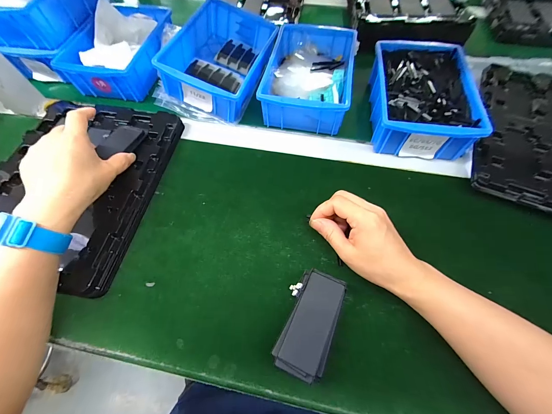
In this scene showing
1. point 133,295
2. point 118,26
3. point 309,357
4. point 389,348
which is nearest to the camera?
point 309,357

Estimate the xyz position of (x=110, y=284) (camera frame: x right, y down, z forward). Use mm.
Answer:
(-195, 92, 296)

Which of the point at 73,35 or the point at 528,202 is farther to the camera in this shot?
the point at 73,35

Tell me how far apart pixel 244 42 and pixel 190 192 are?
327 mm

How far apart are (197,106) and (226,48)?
15.3 cm

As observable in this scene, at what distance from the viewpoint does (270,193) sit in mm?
354

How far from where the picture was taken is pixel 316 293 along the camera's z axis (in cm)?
26.0

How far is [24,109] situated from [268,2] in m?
0.54

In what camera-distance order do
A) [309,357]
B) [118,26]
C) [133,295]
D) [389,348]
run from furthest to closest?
[118,26] → [133,295] → [389,348] → [309,357]

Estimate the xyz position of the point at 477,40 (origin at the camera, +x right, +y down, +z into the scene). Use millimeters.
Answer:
(470, -390, 585)

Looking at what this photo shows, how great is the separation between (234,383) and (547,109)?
61.4cm

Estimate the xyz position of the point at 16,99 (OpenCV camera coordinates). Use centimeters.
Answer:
(-42.4, -17.5, 41.0)

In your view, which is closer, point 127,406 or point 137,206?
point 137,206

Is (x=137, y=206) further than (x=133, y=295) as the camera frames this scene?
Yes

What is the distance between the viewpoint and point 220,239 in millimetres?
322

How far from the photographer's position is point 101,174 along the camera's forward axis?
28.6 centimetres

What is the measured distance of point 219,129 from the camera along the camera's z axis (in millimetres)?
418

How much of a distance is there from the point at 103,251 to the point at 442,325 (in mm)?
371

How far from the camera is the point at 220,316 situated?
0.28 m

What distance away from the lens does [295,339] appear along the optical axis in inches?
9.57

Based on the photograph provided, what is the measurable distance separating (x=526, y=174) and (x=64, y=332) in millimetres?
610

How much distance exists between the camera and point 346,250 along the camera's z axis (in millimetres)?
265

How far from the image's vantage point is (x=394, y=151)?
1.233ft
